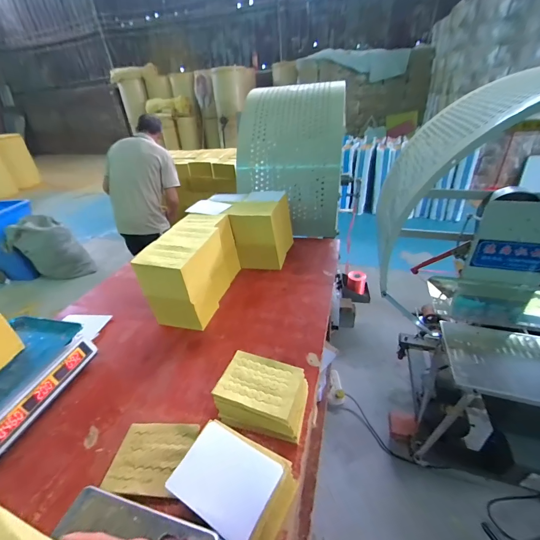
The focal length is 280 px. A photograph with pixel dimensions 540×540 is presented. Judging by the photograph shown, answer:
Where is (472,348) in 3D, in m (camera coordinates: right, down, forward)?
(0.794, 0.307, 1.087)

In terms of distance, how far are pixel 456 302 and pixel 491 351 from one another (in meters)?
0.211

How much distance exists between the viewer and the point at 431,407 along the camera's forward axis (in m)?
1.140

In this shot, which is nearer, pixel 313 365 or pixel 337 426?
pixel 313 365

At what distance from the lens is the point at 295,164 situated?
1.170 m

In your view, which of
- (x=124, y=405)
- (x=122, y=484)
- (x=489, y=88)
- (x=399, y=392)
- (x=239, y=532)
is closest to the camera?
(x=239, y=532)

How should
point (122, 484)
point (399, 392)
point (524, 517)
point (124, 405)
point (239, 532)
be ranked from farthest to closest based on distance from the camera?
point (399, 392), point (524, 517), point (124, 405), point (122, 484), point (239, 532)

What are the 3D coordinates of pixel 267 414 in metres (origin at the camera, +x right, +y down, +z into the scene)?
(-0.005, 0.271, 0.522)

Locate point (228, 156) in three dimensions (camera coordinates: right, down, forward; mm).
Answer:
(-330, -897, 2204)

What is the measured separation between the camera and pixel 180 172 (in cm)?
214.1

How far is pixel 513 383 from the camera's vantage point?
102.5 centimetres

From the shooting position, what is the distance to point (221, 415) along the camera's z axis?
57.7 cm

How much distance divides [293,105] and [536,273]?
118.6 cm

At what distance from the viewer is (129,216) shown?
1.725 meters

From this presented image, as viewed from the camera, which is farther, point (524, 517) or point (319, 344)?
point (524, 517)

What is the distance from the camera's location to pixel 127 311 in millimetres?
924

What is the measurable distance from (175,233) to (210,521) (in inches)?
27.45

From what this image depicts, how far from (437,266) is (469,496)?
0.979 m

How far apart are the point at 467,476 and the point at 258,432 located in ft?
4.012

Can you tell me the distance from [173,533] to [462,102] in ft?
3.846

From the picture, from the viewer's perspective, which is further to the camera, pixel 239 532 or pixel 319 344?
pixel 319 344

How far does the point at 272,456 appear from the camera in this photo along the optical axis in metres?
0.460

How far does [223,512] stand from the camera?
0.399 metres
